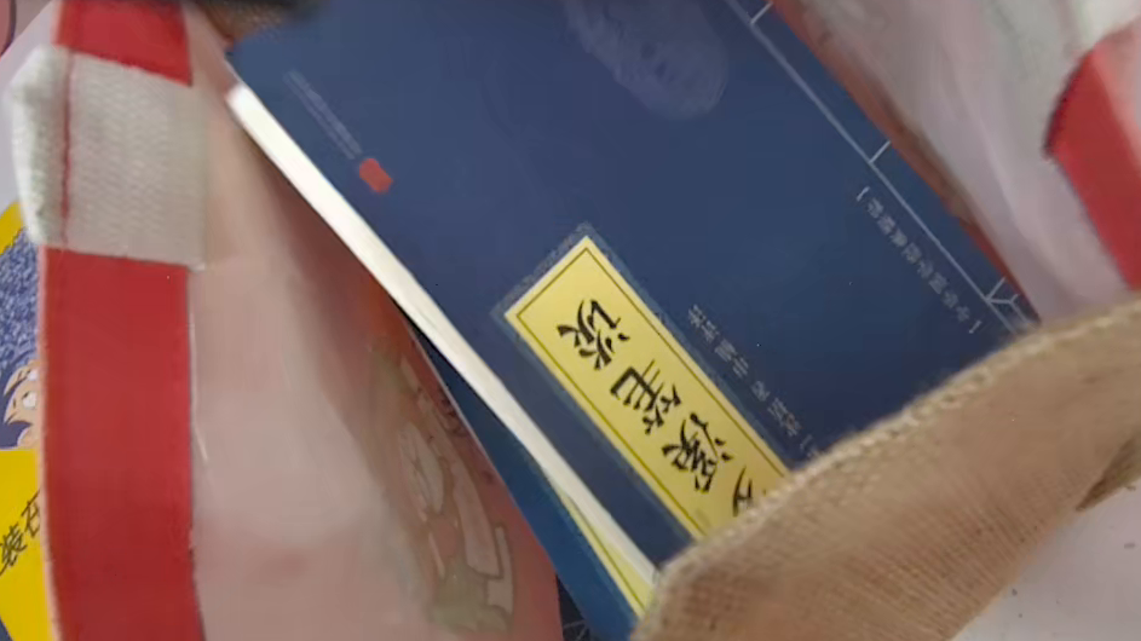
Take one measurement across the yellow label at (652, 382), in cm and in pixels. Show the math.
Actual size ≈ 2.8 cm
Edges: (599, 427), (687, 353)
Size in pixels = √((687 − 599)² + (427 − 353)²) = 115 px
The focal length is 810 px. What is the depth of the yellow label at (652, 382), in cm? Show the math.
Distance from the camera = focal length × actual size ÷ size in pixels = 810 × 2.8 ÷ 115 = 19.7 cm
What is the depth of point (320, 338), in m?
0.220
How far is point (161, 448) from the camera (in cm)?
17.9
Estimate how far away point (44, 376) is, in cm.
16.3
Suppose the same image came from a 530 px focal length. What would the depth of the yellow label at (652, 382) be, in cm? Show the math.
Distance from the camera = focal length × actual size ÷ size in pixels = 530 × 2.8 ÷ 115 = 12.9 cm
